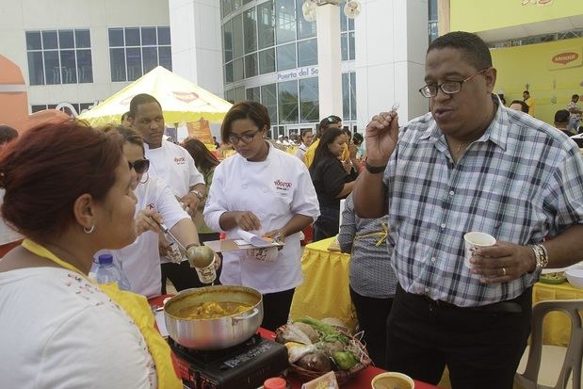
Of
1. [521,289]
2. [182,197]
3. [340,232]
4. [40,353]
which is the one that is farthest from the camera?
[182,197]

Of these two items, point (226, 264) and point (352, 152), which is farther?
point (352, 152)

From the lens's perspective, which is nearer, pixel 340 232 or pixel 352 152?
pixel 340 232

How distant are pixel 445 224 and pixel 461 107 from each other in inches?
17.8

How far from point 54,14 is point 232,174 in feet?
96.3

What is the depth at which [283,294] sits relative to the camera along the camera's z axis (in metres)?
2.63

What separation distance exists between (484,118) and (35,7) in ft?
102

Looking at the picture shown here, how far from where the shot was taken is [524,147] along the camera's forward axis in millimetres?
1701

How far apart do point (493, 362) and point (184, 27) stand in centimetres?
2284

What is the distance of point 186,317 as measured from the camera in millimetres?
1578

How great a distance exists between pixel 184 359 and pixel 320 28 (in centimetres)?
1257

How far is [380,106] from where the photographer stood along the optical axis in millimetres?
16234

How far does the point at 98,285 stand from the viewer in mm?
1053

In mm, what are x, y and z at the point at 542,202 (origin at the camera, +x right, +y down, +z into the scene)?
(909, 27, 1659)

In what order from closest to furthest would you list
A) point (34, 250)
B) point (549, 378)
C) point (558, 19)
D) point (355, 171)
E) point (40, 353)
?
point (40, 353) → point (34, 250) → point (549, 378) → point (355, 171) → point (558, 19)

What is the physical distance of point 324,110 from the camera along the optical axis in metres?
13.1

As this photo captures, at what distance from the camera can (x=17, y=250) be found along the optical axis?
1042 millimetres

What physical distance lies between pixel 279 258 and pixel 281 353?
1121mm

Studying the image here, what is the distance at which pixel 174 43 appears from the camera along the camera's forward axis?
22.5m

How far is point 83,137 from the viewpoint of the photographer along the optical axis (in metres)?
1.01

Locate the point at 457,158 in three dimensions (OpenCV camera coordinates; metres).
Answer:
(0.67, -0.14, 1.84)

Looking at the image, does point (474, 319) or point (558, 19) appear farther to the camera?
point (558, 19)

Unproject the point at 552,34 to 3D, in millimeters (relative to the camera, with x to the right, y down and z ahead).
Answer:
(6769, -4154, 11872)
